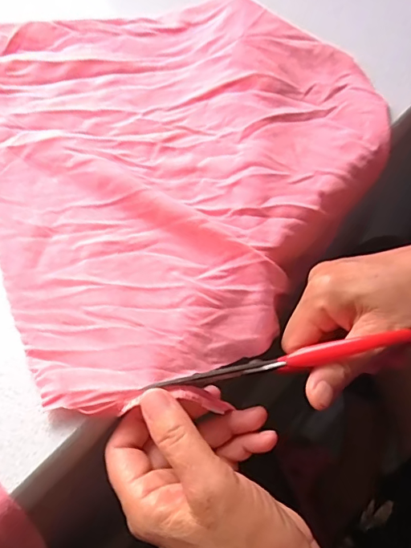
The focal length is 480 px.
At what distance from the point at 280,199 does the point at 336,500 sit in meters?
0.58

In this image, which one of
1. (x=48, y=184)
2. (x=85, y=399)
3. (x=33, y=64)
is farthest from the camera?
(x=33, y=64)

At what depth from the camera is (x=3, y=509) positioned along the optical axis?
22.9 centimetres

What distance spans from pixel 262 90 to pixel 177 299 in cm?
18.5

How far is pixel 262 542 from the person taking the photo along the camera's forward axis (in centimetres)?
19.6

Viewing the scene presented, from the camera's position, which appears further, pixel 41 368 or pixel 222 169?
pixel 222 169

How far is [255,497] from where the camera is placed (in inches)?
8.13

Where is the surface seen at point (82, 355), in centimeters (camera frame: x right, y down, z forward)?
(-7.0, 4.8, 27.0)

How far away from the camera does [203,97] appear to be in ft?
1.25

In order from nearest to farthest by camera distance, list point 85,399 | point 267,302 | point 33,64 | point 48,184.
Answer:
point 85,399, point 267,302, point 48,184, point 33,64

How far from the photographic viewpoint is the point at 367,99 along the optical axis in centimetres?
38.4

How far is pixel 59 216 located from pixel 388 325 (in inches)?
8.57

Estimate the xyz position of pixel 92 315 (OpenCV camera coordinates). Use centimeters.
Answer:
(-6.6, 2.6, 28.3)

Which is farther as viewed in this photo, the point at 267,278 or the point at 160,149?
the point at 160,149

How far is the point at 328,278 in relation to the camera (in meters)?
0.28

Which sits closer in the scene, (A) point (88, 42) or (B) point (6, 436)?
(B) point (6, 436)

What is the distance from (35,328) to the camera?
28.0 cm

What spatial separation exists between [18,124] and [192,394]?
0.789 feet

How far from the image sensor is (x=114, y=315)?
281 mm

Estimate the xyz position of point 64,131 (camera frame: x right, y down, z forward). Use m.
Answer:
(-0.101, -0.100, 0.367)

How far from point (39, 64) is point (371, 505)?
49.0cm

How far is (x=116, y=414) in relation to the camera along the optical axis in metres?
0.25

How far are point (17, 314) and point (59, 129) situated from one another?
0.15 metres
